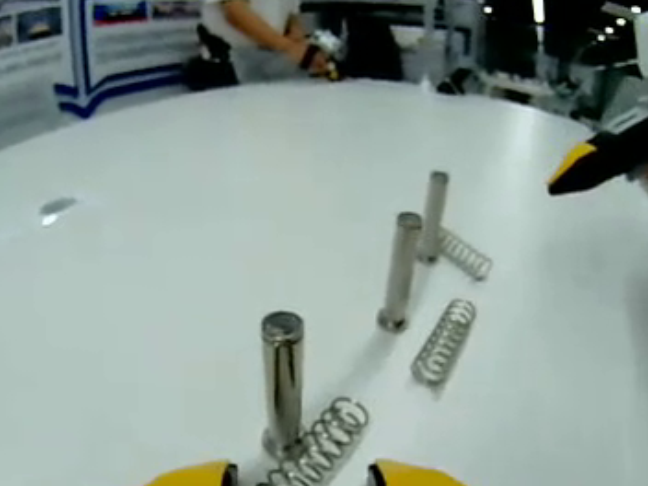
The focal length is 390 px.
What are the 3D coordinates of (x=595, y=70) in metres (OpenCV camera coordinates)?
(3.914, -2.560, 4.224)

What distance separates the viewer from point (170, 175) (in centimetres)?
38.7

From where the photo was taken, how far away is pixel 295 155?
0.452 meters

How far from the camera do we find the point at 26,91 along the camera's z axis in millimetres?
698

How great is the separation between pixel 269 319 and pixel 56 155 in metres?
0.610

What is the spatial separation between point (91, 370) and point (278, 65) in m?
1.436

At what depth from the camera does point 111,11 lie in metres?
1.702

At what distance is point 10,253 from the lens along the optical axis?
24.2cm

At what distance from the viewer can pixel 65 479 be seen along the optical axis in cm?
10.0

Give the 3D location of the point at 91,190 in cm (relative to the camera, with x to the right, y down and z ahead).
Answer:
(-24.4, -6.1, 35.9)

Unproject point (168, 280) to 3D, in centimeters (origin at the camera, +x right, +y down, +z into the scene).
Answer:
(-9.2, 2.1, 21.8)

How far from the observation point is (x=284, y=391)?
0.353 ft

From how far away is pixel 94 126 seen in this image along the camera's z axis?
736mm

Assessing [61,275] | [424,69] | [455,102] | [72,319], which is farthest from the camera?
[424,69]

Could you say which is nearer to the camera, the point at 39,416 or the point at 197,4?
the point at 39,416

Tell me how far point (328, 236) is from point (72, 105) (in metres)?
2.141

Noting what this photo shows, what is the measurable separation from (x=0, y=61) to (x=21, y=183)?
1653mm

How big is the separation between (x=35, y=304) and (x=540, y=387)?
0.281 metres

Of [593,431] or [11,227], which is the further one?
[11,227]

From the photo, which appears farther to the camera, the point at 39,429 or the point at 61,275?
the point at 61,275

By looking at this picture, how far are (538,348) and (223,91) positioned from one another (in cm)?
117.9

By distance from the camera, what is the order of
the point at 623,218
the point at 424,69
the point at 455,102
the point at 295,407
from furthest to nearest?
the point at 424,69 > the point at 455,102 > the point at 623,218 > the point at 295,407

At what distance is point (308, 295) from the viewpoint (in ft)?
0.691
